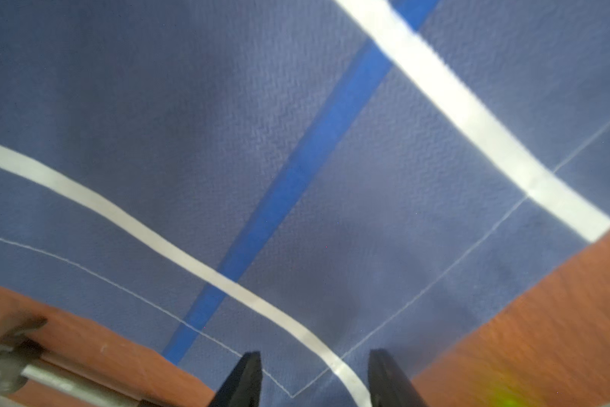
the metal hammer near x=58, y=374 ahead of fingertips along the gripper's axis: 0.03 metres
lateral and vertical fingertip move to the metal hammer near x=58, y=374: left 0.16 metres, down 0.07 metres
